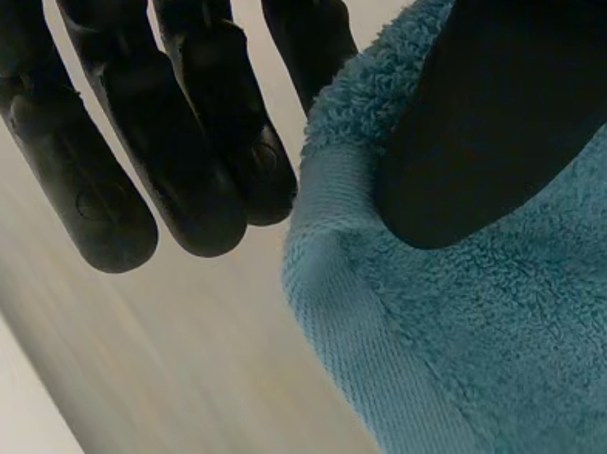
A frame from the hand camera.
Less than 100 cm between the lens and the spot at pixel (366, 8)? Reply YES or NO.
YES
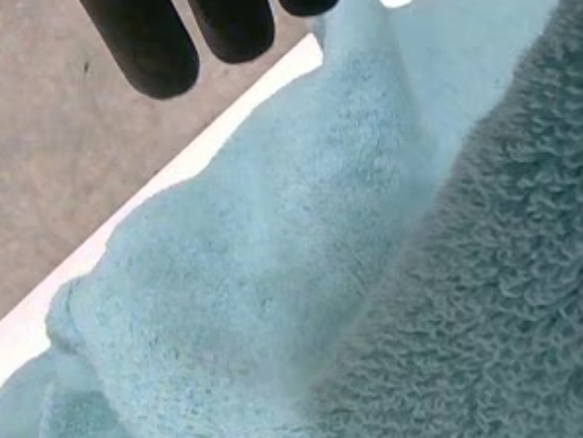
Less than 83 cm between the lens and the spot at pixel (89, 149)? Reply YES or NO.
YES
